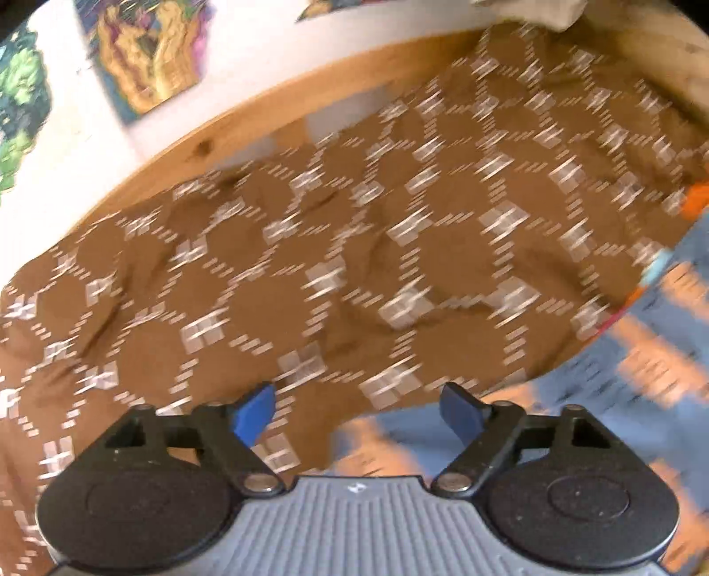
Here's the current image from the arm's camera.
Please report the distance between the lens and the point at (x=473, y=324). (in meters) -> Approx. 0.220 m.
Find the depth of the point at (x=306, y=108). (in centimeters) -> Approx. 37.1 cm.
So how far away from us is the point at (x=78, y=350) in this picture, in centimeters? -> Approx. 19.3 cm.
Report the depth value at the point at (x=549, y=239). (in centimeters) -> Approx. 22.5 cm.
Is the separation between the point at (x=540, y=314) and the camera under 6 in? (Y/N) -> N.
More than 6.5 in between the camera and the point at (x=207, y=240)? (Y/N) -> Y.
